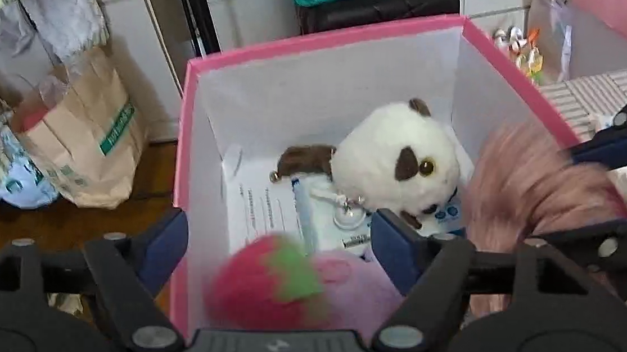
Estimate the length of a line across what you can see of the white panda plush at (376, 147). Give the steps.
Physical size ≈ 6.0 cm
Endpoints: (357, 201), (392, 103)
Size in the image = √((392 - 357)² + (201 - 103)²) = 104 px
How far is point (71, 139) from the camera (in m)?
0.857
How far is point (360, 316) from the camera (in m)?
0.187
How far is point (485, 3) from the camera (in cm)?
105.8
